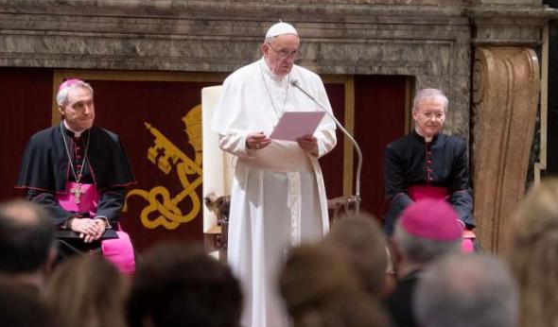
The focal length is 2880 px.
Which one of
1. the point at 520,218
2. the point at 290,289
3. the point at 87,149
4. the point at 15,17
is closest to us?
the point at 290,289

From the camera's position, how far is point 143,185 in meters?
18.5

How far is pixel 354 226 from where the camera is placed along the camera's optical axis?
8383 mm

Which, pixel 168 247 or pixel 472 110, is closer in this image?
pixel 168 247

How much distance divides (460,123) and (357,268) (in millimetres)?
10986

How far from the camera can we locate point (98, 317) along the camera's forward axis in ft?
23.9

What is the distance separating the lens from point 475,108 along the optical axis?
18786 millimetres

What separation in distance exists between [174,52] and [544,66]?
248cm

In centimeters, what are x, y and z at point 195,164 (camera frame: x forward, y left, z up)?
(1858, 54, -1)

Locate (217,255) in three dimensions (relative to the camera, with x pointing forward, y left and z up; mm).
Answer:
(15904, 337, -509)

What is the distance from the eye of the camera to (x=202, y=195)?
18.0 m

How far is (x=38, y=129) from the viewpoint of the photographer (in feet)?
59.6

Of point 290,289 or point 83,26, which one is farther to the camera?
point 83,26

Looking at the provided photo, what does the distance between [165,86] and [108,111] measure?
0.43 m

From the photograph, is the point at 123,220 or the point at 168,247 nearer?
the point at 168,247

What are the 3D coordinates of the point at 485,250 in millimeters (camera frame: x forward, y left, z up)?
(17597, -1262, -534)

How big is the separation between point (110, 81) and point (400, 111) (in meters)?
2.00

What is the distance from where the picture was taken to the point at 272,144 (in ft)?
49.2

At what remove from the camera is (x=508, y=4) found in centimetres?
1879

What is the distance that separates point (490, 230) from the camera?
18598mm

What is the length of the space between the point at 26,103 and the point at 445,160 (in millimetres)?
3440

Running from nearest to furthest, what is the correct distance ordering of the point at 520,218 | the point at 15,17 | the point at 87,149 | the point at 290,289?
the point at 290,289 → the point at 520,218 → the point at 87,149 → the point at 15,17

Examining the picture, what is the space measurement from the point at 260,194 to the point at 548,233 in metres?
7.32
